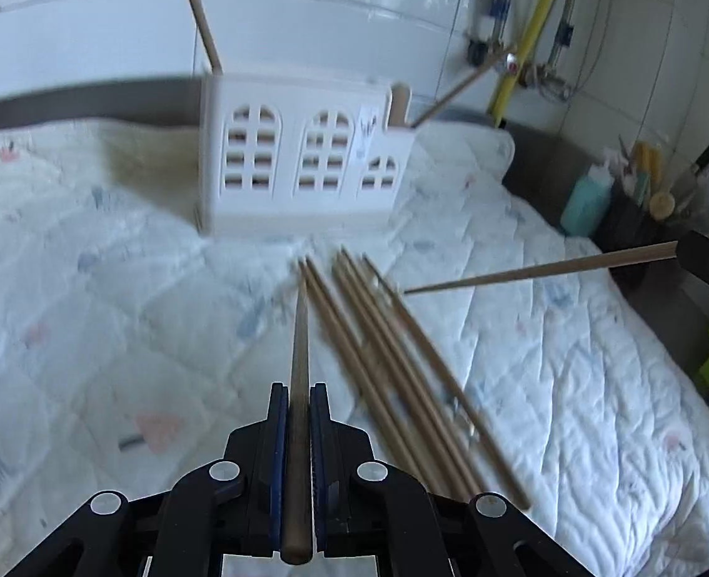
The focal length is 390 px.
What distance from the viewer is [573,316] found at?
35.3cm

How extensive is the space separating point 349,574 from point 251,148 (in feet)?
0.941

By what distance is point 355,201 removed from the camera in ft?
1.148

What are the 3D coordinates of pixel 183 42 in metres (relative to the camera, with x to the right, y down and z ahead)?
(-0.175, -0.272, 0.327)

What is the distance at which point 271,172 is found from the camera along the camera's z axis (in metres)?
0.296

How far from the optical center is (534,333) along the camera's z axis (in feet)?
1.042

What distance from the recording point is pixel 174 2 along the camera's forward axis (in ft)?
0.955

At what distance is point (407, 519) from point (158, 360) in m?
0.191

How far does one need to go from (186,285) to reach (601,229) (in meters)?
0.606

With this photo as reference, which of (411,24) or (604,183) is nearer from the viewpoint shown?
(411,24)

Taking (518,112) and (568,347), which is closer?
(568,347)

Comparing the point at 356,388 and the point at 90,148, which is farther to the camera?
the point at 90,148

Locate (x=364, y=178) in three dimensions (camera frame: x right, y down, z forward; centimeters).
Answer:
(1.1, -9.9, 33.9)

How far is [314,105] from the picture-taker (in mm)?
270

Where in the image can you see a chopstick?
[299,369]

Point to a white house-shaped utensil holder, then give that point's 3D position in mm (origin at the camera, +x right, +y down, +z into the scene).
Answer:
(304, 163), at (-39, -102, 301)

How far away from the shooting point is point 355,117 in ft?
0.957

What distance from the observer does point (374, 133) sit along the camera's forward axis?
31.1 centimetres

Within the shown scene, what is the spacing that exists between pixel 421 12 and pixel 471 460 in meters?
0.503
